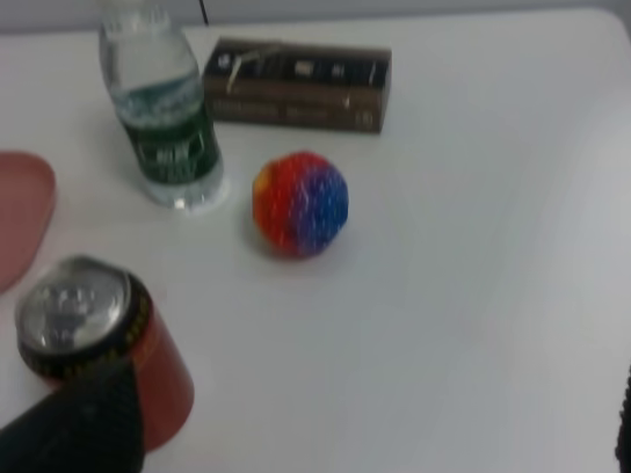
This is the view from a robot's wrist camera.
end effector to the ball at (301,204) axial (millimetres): 326
